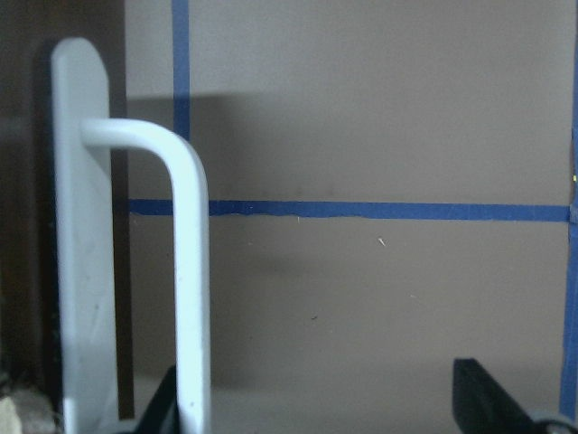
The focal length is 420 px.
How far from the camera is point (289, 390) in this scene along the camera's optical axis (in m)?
0.263

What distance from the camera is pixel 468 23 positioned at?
244mm

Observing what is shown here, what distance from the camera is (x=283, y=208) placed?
0.840ft

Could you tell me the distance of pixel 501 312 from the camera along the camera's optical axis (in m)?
0.254

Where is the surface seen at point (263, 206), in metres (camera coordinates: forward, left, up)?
(0.256, 0.016, 0.007)

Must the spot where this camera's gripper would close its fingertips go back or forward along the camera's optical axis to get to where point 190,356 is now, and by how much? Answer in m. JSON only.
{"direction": "back", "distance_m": 0.039}

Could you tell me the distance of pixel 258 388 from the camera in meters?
0.264

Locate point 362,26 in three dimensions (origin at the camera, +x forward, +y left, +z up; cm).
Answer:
(24.7, -4.3, 11.3)

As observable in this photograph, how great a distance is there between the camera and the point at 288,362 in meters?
0.262

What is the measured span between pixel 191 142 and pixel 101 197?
13.3 cm

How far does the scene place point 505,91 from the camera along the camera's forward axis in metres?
0.246

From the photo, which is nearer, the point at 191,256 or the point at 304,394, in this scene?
the point at 191,256

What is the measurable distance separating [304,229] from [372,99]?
8.7cm

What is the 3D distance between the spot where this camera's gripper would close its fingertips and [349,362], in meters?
0.107

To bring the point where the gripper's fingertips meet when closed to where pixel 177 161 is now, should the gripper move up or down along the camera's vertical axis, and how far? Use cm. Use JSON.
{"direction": "up", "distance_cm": 7.5}

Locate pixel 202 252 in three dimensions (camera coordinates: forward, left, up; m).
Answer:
(0.126, 0.026, -0.010)

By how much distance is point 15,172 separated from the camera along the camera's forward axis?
10.9 cm

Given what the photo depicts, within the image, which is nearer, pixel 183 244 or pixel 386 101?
pixel 183 244

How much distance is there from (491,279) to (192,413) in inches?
7.90

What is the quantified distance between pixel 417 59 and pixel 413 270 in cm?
12.6

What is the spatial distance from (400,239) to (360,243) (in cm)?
2.4

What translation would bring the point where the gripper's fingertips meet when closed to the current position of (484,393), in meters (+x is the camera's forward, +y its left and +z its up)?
(-0.039, -0.044, 0.007)

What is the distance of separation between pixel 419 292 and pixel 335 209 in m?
0.072

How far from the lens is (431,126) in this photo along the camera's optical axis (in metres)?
0.249

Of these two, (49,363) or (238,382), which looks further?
(238,382)
